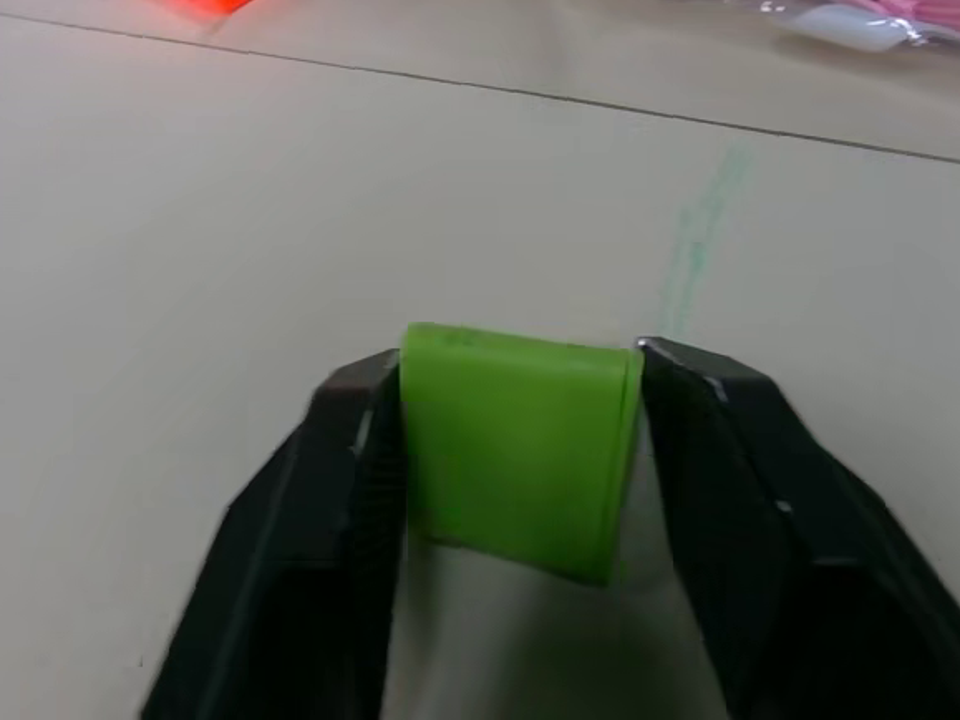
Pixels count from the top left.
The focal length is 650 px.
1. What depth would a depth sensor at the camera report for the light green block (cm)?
8.4 cm
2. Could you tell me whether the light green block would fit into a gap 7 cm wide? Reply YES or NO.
YES
